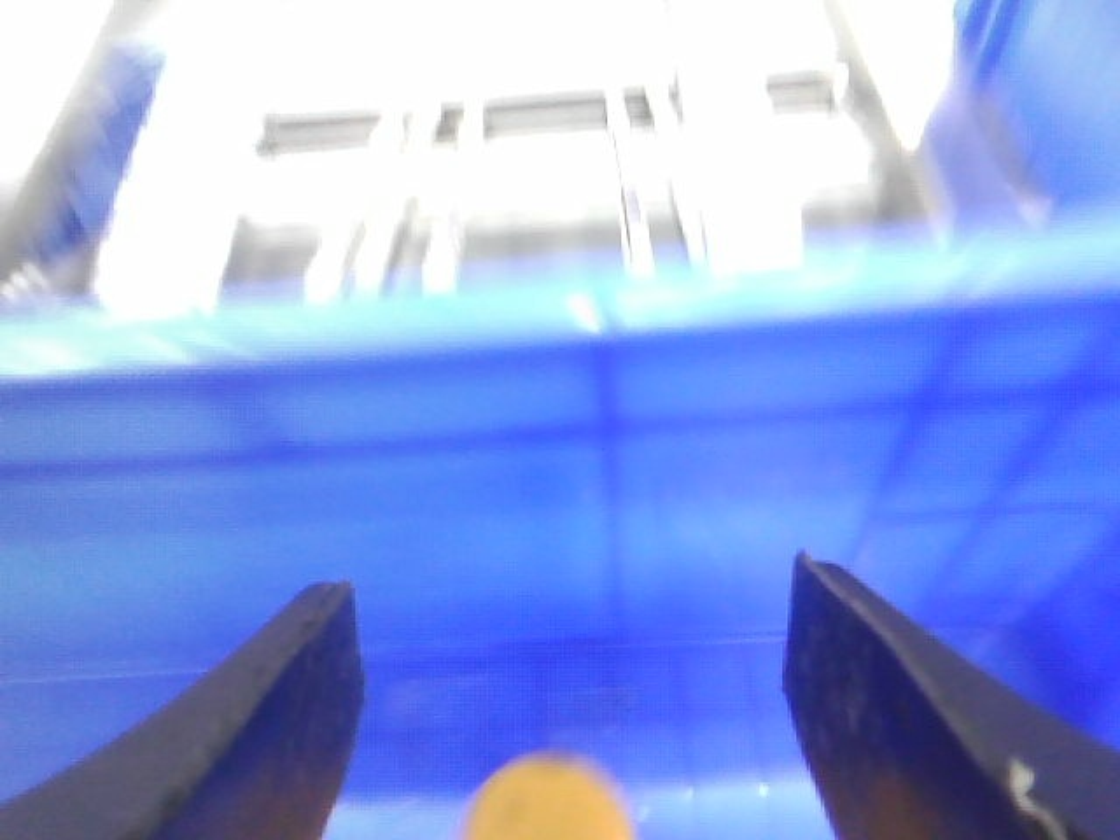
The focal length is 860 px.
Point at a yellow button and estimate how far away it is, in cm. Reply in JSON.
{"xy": [546, 795], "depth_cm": 19.1}
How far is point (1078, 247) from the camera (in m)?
0.162
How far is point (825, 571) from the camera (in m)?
0.108
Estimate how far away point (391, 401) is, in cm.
17.4
